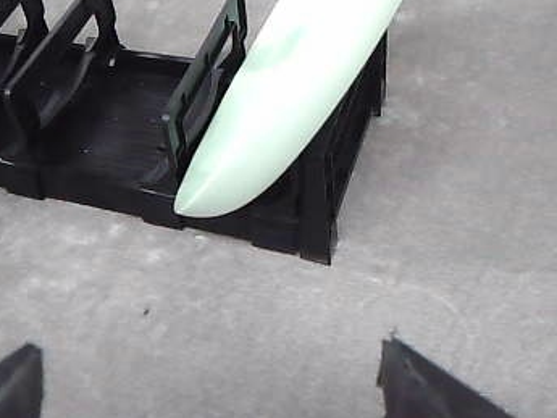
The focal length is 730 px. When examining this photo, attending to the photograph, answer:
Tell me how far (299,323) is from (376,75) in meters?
0.144

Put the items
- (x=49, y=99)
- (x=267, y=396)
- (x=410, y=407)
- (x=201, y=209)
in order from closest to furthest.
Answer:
(x=410, y=407) < (x=201, y=209) < (x=267, y=396) < (x=49, y=99)

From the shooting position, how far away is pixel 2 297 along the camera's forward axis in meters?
0.364

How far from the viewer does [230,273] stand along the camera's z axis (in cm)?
36.3

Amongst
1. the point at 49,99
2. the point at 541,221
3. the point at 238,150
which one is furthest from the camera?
the point at 49,99

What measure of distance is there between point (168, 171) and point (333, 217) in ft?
0.305

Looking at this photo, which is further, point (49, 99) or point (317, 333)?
point (49, 99)

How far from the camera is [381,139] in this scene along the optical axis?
1.348 feet

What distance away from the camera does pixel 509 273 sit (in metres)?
0.352

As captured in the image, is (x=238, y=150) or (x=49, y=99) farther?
(x=49, y=99)

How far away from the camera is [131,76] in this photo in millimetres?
457

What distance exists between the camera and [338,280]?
1.171ft

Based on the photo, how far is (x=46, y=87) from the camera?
426 mm

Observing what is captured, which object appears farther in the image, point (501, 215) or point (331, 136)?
point (501, 215)

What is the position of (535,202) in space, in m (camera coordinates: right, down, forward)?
(0.126, -0.003, 0.376)

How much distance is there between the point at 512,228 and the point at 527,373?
0.076 metres

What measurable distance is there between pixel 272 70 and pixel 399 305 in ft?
0.470

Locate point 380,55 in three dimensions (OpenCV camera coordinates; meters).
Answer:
(0.053, -0.081, 0.388)

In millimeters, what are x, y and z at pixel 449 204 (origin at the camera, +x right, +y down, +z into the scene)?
(86, -3, 380)

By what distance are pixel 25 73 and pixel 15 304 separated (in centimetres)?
11.7

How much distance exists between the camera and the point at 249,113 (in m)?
0.254

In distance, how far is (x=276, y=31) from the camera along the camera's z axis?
16.27 inches

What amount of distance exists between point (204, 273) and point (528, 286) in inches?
5.96
